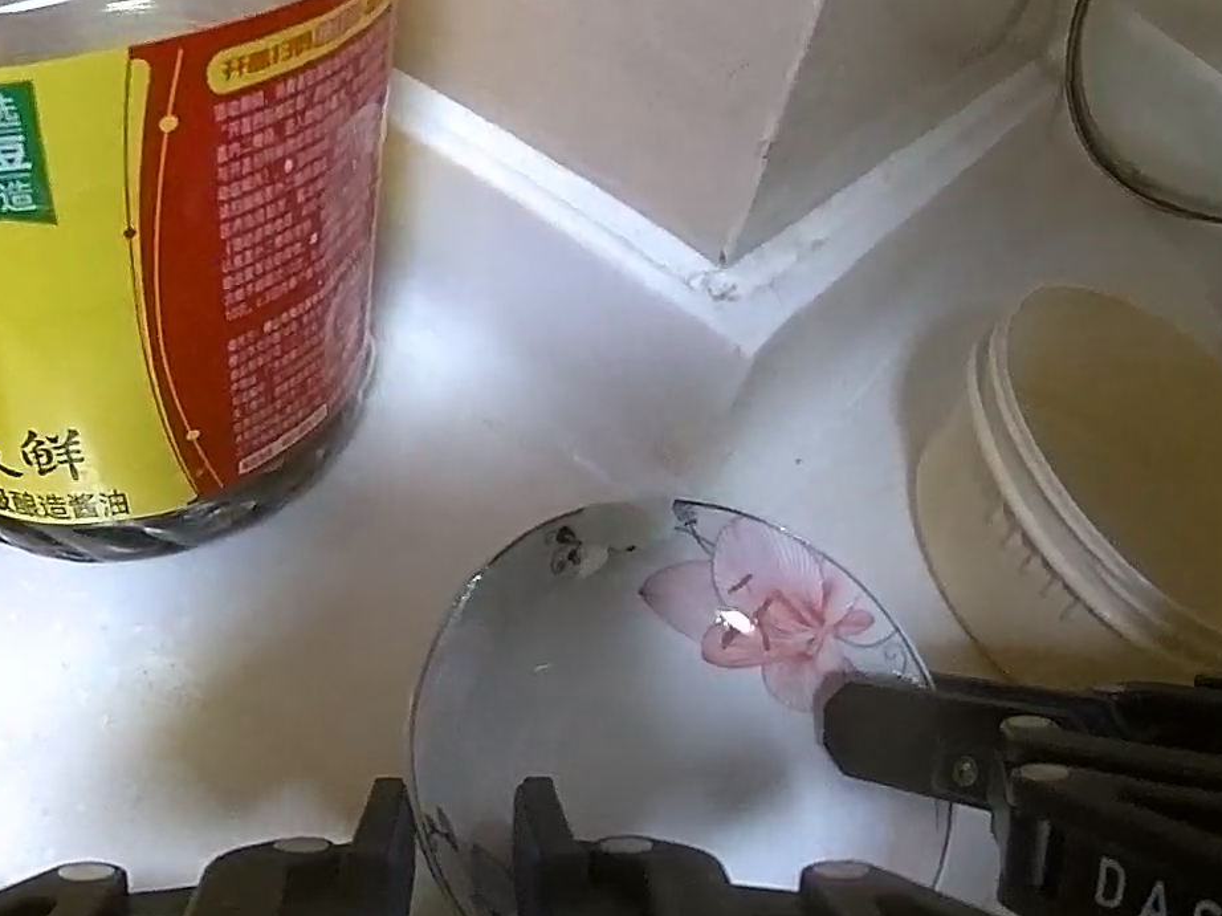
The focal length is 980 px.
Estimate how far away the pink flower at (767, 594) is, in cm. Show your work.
True size ≈ 3.0 cm
Endpoints: (718, 666), (802, 544)
Size in pixels = √((802 − 718)² + (666 − 544)²) = 148 px
Distance from the camera = focal length × true size ÷ size in pixels = 980 × 3.0 ÷ 148 = 19.9 cm
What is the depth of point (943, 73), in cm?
21.7
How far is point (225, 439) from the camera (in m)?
0.177
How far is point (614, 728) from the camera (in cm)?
18.3
